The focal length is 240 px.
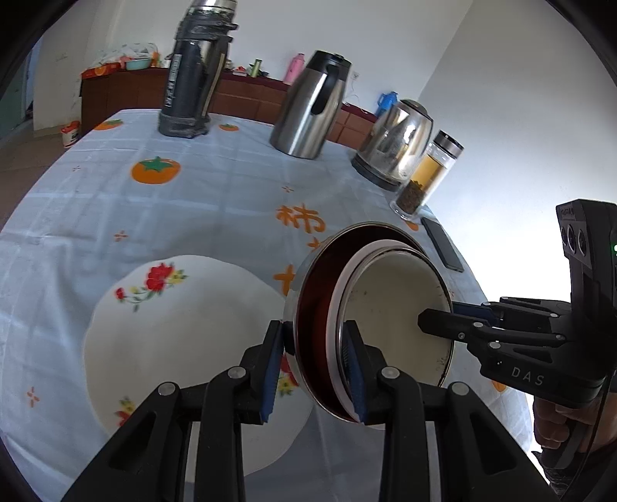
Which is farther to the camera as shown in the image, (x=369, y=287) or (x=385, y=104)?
(x=385, y=104)

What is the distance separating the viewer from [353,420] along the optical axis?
0.332ft

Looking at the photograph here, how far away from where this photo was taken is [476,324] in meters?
0.122

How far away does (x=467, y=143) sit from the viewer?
1.483 m

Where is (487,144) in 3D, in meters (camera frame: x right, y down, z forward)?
(1.383, -0.955, 1.293)

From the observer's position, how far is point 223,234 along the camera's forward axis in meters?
0.275

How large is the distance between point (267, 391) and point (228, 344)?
0.134 meters

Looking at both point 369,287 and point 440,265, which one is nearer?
point 369,287

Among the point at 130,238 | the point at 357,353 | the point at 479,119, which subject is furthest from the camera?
the point at 479,119

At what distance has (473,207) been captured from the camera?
1.474m

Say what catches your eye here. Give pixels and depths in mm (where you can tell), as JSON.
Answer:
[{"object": "glass tea bottle", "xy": [428, 178]}, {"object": "steel jug", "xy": [308, 108], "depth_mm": 419}, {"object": "dark thermos", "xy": [192, 73]}, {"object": "electric kettle", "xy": [397, 146], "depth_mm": 517}, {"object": "white enamel bowl", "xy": [397, 313], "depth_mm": 162}]

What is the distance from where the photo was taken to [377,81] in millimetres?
1885

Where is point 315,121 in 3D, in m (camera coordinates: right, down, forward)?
(0.008, -0.310, 0.444)

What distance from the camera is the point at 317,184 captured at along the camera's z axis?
1.459 ft

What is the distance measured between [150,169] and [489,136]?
2.114m

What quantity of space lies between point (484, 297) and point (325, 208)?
1.360 feet

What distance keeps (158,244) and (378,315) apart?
23.8 centimetres

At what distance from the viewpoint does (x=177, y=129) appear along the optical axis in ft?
1.249
